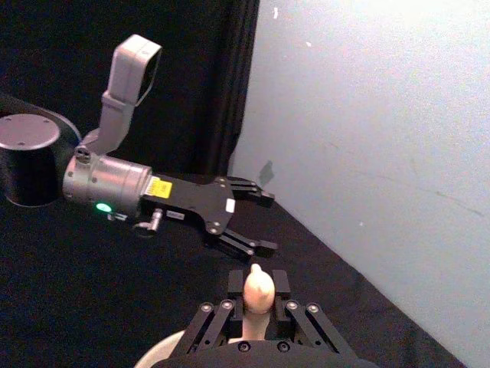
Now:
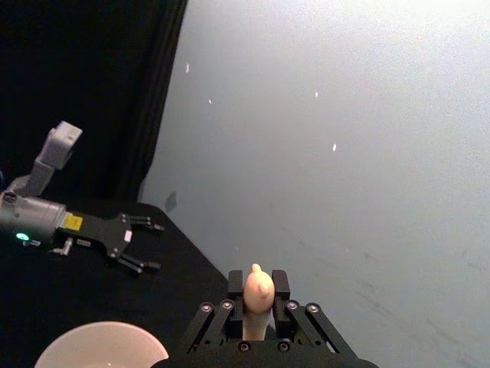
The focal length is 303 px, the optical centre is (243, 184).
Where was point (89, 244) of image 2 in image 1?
[182, 216]
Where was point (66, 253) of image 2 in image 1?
[154, 228]
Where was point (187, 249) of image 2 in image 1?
[293, 226]
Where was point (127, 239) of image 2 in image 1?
[229, 210]
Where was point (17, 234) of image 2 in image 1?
[97, 205]
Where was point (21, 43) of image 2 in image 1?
[101, 14]
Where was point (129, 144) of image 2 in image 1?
[215, 114]
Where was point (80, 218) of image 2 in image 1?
[169, 184]
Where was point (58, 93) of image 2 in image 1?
hidden
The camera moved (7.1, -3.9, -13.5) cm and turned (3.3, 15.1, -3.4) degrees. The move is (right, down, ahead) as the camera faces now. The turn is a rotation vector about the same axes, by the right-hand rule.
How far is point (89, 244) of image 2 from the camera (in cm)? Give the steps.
In image 1: (182, 216)
Lens distortion: small
Corrected for the turn = (182, 216) rotated by (-3.3, -15.1, 3.4) degrees = (89, 231)
Parallax in y = 231 − 244 = -13 px
Pixels from centre = 231 − 184 = 47 px
Depth = (focal length × move down − pixels from centre × move ahead) / parallax = (303 × (-3.9) − 47 × (-13.5)) / (-13) = (-1181.7 − (-634.5)) / (-13) = -547.2 / (-13) = 42.1 cm
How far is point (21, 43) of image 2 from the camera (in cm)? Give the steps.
In image 1: (101, 14)
Lens distortion: small
Corrected for the turn = (101, 14) rotated by (-3.3, -15.1, 3.4) degrees = (7, -3)
Parallax in y = -3 − 43 = -46 px
Pixels from centre = -3 − 184 = -187 px
Depth = (focal length × move down − pixels from centre × move ahead) / parallax = (303 × (-3.9) − (-187) × (-13.5)) / (-46) = (-1181.7 − 2524.5) / (-46) = -3706.2 / (-46) = 80.6 cm
